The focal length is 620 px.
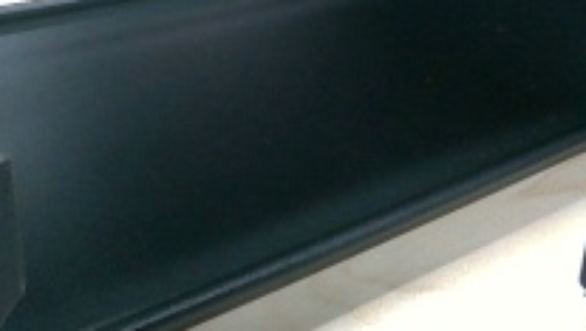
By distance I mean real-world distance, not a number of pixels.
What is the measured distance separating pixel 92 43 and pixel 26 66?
0.022 metres

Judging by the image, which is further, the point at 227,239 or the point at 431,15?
the point at 431,15

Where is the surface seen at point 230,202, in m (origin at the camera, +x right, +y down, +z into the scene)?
(-0.013, 0.008, 0.131)

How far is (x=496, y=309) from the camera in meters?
0.120

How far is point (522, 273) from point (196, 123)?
8.2cm

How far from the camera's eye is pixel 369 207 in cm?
13.2

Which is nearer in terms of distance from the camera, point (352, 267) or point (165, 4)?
point (352, 267)

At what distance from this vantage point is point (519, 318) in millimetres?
119

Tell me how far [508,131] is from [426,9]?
7.7 centimetres

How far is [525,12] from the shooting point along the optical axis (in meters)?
0.222

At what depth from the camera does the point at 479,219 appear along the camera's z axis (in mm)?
141

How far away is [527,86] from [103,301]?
0.131 metres

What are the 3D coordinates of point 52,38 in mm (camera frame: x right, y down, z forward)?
(-76, -40, 187)

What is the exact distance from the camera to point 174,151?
0.475 feet

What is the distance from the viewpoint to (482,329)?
0.116 metres

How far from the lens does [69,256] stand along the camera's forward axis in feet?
0.382

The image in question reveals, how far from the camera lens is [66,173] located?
13.6cm

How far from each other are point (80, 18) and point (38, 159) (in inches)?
3.06

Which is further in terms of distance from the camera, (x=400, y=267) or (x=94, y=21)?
(x=94, y=21)

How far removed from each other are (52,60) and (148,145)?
55mm

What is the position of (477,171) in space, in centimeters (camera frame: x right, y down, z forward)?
(4.1, 0.1, 14.1)
